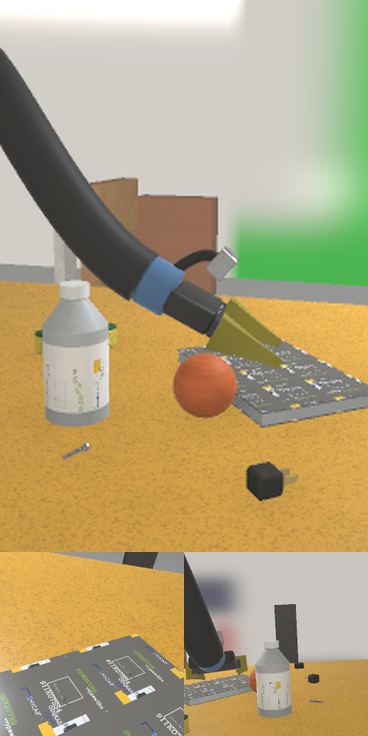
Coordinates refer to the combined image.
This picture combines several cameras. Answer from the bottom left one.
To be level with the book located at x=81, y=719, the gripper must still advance 22mm.
